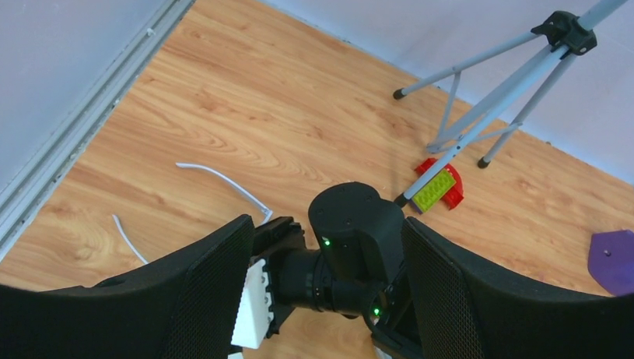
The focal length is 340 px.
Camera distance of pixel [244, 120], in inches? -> ~21.2 inches
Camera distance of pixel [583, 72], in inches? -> ~25.2 inches
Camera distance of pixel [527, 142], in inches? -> ~29.9 inches
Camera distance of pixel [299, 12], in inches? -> ~27.0 inches
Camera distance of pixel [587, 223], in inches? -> ~27.9 inches
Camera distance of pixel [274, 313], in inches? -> ~12.1 inches
